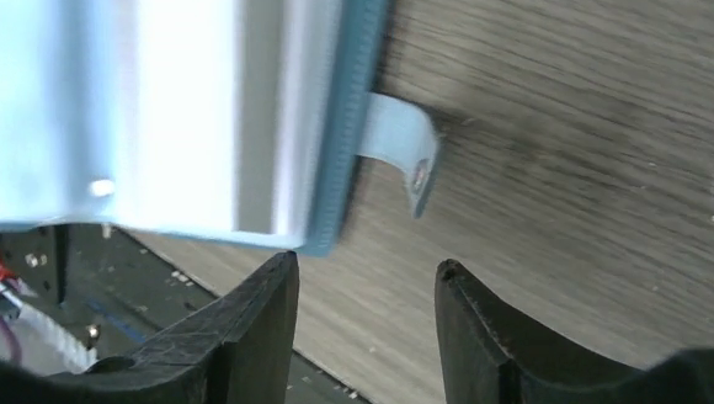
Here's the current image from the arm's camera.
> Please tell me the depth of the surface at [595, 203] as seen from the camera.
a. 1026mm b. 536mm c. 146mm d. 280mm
c
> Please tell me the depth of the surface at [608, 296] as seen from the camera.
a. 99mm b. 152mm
b
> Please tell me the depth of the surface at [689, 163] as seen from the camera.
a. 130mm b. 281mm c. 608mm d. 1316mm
a
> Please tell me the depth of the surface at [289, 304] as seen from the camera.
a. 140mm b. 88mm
a
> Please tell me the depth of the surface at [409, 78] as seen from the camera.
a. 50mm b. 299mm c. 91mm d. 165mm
d
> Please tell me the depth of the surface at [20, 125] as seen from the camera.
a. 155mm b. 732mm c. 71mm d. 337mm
a
